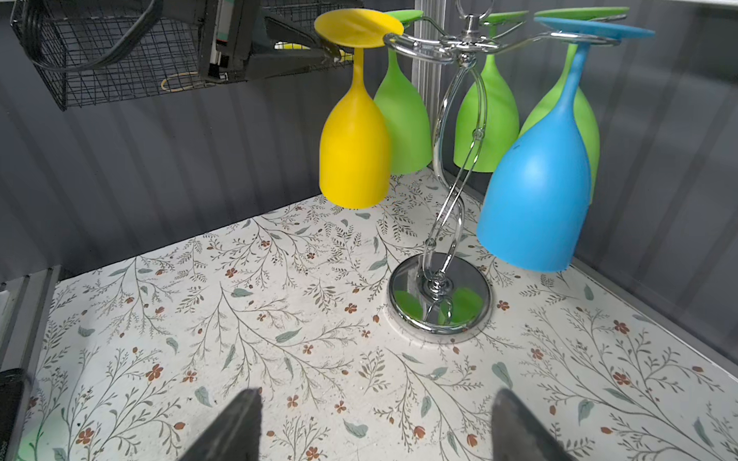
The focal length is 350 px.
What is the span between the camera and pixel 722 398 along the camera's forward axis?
1.253ft

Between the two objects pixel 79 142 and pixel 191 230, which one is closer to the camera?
pixel 79 142

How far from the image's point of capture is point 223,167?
2.121 feet

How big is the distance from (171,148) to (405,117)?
419mm

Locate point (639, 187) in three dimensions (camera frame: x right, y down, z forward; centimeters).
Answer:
(36.7, -5.5, 46.1)

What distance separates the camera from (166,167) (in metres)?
0.600

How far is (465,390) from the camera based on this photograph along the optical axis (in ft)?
1.327

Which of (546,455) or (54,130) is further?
(54,130)

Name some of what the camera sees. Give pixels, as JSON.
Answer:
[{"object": "chrome wine glass rack", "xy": [440, 293]}, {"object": "yellow wine glass", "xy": [354, 154]}]

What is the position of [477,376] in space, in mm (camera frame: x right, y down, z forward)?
(127, 159, 416)

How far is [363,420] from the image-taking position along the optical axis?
1.265 ft

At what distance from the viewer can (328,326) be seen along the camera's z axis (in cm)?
47.7

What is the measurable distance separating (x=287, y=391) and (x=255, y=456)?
1.148 ft

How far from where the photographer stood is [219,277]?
555 mm

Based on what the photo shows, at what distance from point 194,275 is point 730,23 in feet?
2.391

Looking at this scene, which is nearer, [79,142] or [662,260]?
[662,260]

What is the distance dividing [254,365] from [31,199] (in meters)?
0.433

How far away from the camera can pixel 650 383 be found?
39.9cm
